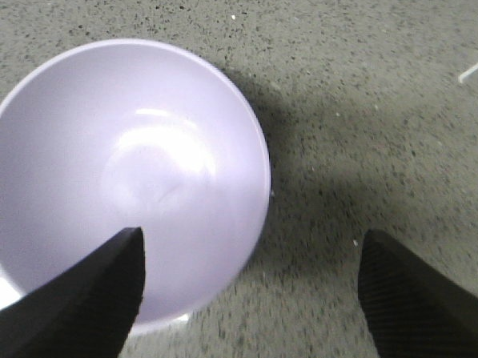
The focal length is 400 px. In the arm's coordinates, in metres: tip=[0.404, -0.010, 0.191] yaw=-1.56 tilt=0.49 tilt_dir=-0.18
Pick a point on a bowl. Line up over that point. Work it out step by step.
Bowl: at (126, 133)
Where the gripper would land: (235, 235)
Offset right in the picture ≈ -0.062 m
Offset up in the picture ≈ 0.056 m
Picture right, in the arm's axes = (cos(yaw), sin(yaw)) = (cos(-1.56), sin(-1.56)) = (0.011, -1.000)
Picture up, in the arm's axes = (-sin(yaw), cos(yaw)) = (1.000, 0.011)
Move = offset right * picture right + offset up * picture up = -0.062 * (0.011, -1.000) + 0.056 * (1.000, 0.011) = (0.055, 0.063) m
Goal = tip + move = (0.404, -0.010) + (0.055, 0.063) = (0.459, 0.053) m
Length of the move = sqrt(0.055^2 + 0.063^2) = 0.084 m
Lined up before moving (within 0.02 m)? 0.084 >= 0.02, so no
